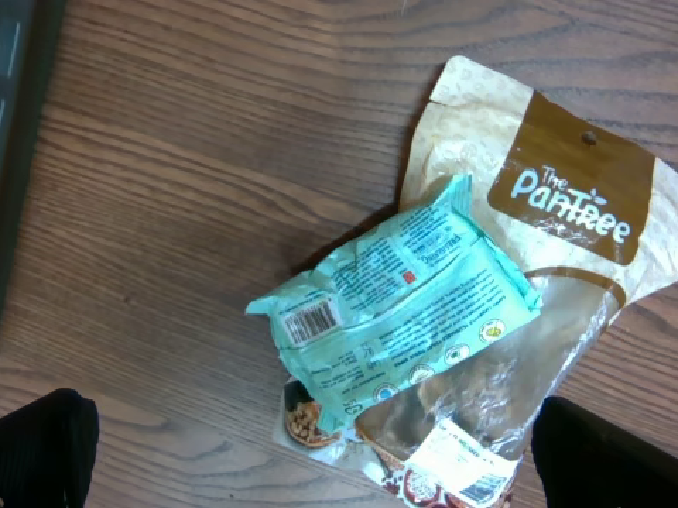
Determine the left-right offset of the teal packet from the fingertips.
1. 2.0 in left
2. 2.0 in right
2. 2.0 in right
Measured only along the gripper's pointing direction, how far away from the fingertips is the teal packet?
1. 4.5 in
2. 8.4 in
1. 4.5 in
